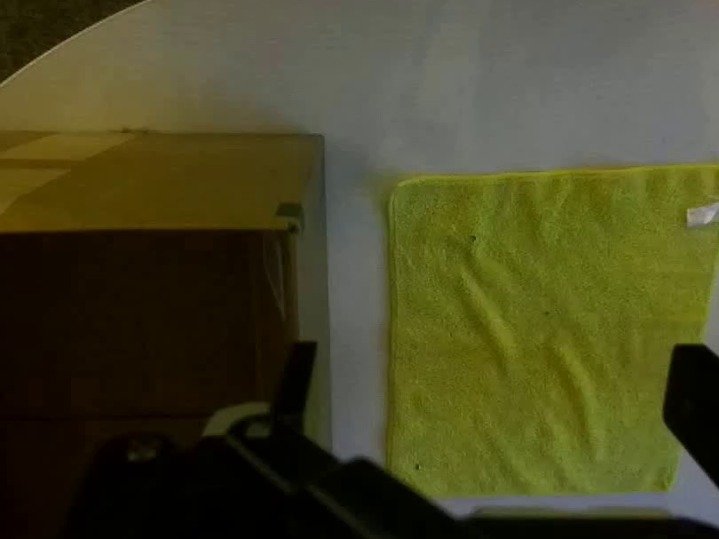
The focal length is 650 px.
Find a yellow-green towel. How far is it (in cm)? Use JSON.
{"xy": [555, 324], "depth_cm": 64.0}
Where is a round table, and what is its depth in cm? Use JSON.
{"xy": [511, 68], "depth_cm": 54.8}
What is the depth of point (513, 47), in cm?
54.2
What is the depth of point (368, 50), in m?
0.542
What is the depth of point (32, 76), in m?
0.548
